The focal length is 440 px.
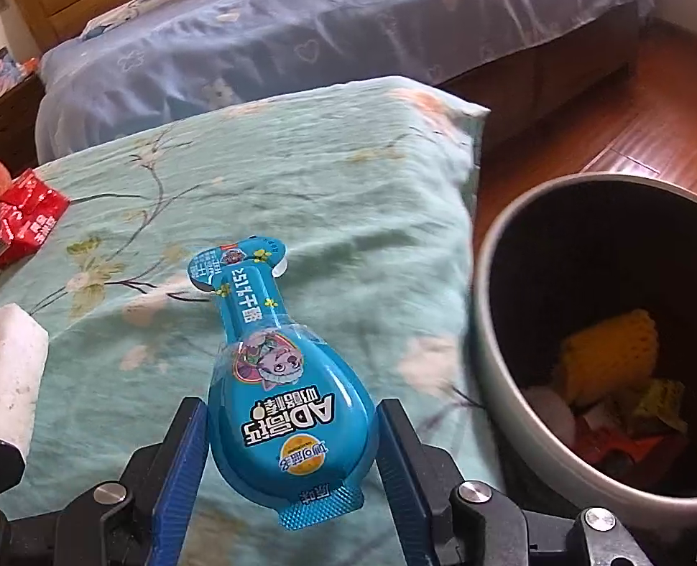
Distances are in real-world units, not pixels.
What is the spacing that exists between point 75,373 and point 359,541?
0.165 m

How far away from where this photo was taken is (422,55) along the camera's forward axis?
0.671 meters

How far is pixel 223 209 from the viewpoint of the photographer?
259 millimetres

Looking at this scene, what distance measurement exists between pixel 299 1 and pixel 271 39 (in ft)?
0.319

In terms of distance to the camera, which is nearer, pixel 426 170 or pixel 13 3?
pixel 426 170

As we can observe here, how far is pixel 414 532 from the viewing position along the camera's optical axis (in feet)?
0.251

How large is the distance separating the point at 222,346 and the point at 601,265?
0.820 ft

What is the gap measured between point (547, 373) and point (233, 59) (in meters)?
0.512

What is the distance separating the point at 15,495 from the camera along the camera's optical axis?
0.144 m

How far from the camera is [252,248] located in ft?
0.517

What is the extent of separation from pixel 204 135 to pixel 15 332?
0.248 m

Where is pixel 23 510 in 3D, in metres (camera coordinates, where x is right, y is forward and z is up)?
(-0.141, 0.138, -0.102)

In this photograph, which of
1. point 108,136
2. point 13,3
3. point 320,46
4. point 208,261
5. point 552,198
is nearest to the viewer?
point 208,261

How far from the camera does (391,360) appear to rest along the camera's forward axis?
0.523 ft

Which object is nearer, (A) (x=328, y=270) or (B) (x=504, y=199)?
(A) (x=328, y=270)

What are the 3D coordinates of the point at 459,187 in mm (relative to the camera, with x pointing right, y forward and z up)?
(76, 289, 64)

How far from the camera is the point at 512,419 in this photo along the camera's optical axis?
15.6 cm

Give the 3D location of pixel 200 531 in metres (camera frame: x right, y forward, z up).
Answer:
(-0.047, 0.127, -0.084)

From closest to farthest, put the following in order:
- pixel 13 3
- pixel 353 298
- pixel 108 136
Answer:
pixel 353 298, pixel 108 136, pixel 13 3

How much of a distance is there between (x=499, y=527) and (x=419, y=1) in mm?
755

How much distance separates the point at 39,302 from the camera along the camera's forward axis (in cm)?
24.3

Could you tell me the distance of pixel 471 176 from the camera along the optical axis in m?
0.324

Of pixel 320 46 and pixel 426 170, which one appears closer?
pixel 426 170
